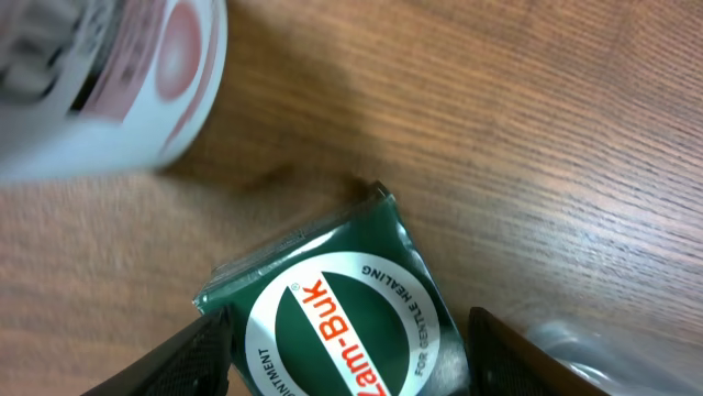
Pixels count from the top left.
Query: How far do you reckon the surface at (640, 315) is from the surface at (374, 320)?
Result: 12.6 cm
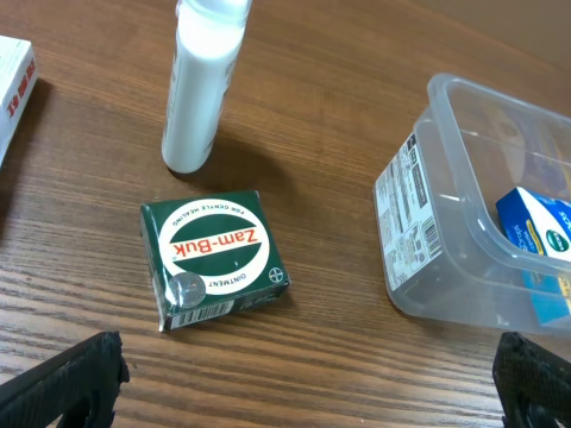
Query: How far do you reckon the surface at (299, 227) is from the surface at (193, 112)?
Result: 9.8 cm
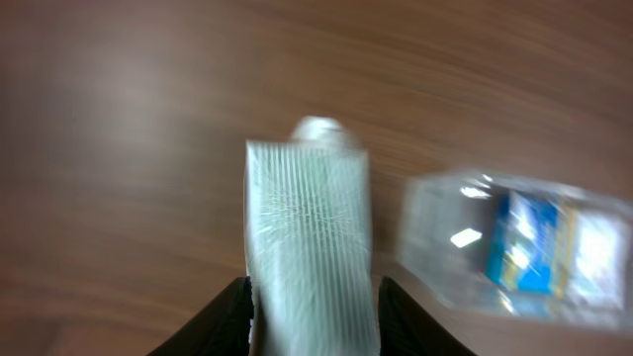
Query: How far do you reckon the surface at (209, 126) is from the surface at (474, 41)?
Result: 33.9 cm
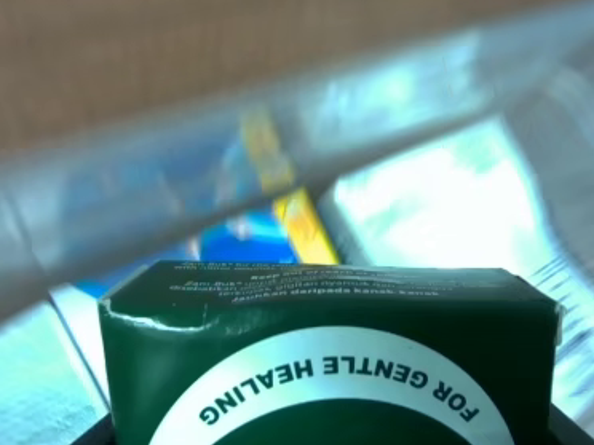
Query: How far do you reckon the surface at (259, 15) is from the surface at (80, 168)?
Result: 10.1 cm
